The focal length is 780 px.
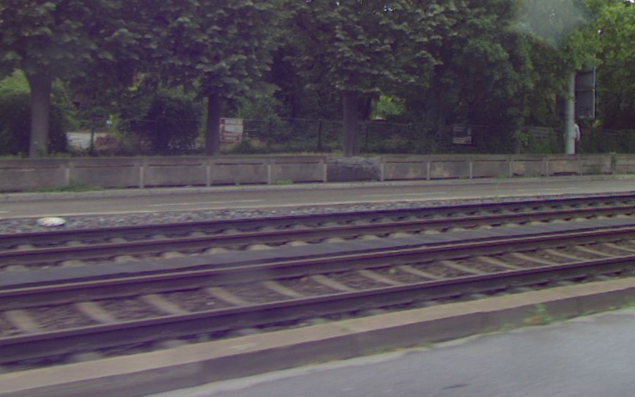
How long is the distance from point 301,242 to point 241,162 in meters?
12.4

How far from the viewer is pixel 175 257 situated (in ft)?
28.8

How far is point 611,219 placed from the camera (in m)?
13.8

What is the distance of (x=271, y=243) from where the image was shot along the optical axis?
1069 cm

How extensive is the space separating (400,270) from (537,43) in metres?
25.9

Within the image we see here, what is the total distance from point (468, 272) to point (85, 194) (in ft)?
39.9

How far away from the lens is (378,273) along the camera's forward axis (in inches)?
351

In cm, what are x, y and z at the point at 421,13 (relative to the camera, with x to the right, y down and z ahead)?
(340, -597, 2681)

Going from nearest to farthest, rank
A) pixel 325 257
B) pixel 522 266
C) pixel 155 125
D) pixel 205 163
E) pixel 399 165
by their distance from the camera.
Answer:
pixel 325 257 → pixel 522 266 → pixel 205 163 → pixel 399 165 → pixel 155 125

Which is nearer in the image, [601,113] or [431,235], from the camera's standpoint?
[431,235]

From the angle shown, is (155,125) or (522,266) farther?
(155,125)

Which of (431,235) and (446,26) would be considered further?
(446,26)

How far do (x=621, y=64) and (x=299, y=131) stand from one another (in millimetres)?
16036

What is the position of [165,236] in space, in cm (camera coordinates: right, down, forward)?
(-215, 52, 1096)

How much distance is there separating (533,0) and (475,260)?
2769 cm

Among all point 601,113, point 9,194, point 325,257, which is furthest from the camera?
point 601,113

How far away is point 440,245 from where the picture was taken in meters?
9.94

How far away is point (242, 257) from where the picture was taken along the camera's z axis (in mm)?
9022

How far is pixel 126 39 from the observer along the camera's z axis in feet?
73.4

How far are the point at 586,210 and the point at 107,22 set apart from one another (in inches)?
538

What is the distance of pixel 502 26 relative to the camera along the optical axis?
1144 inches

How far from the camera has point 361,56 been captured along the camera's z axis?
2733 cm

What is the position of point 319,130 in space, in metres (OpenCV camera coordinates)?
(0.00, -3.10, 37.25)
